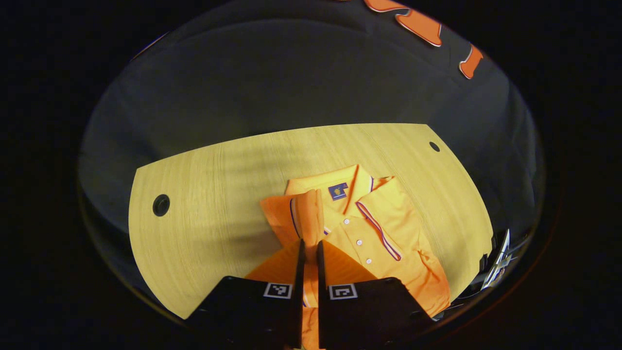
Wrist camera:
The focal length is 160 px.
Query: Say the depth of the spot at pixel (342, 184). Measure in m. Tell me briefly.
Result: From where the picture was taken, the spot at pixel (342, 184) is about 0.295 m away.
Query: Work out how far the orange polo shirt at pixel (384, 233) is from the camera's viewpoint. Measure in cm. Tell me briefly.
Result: The orange polo shirt at pixel (384, 233) is at a depth of 23.8 cm.
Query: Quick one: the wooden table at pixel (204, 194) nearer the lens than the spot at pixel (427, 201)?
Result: yes
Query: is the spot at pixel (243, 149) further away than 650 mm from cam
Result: no
